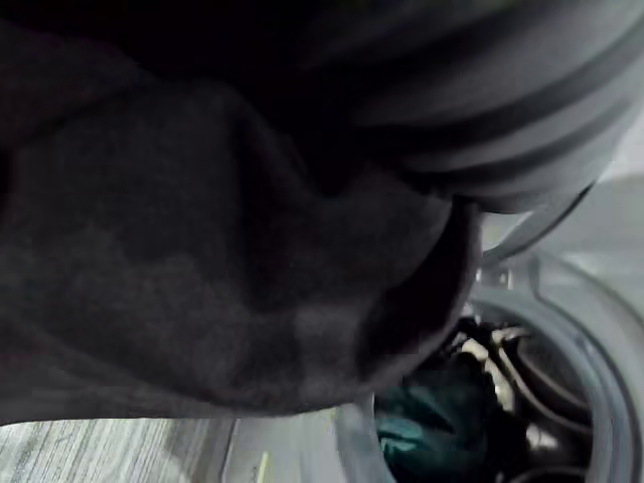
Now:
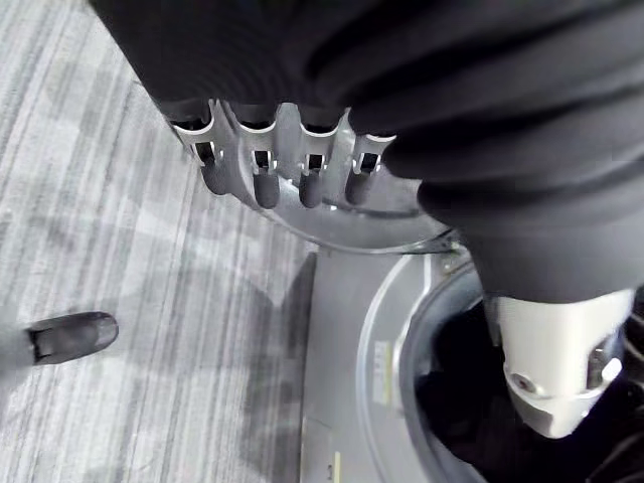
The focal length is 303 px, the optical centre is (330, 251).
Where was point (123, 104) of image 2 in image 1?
hidden
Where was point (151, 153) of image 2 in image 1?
hidden
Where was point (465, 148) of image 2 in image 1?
on the gripper
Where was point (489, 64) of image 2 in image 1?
on the gripper
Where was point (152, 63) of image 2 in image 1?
on the gripper
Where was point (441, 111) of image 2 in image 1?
on the gripper
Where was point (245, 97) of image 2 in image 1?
on the gripper
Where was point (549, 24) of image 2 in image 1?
on the gripper
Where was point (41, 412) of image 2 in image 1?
out of view
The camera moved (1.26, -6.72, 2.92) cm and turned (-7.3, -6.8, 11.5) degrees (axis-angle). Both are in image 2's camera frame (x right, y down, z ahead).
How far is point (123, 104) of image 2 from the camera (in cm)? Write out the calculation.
In image 1: hidden, so can't triangulate
Estimated depth ≈ 56.8 cm
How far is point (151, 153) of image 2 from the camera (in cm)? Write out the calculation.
In image 1: hidden, so can't triangulate
Estimated depth ≈ 57.6 cm
